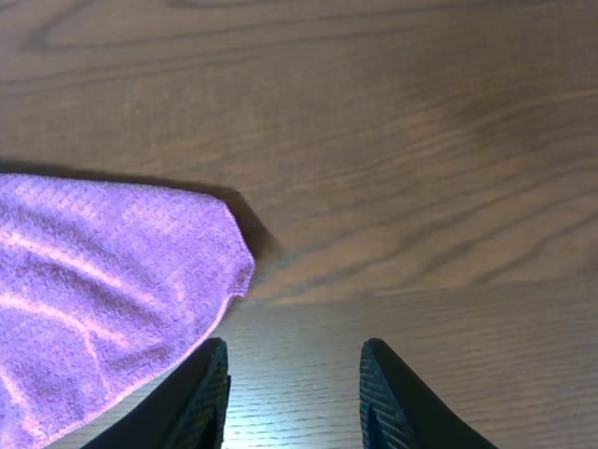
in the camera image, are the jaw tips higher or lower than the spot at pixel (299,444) Higher.
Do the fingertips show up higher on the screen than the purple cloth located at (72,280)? No.
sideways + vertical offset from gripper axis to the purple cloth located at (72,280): Left: 16.2 cm, down: 9.0 cm.
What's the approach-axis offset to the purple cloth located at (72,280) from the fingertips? 17.8 cm.
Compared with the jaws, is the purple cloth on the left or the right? Left.
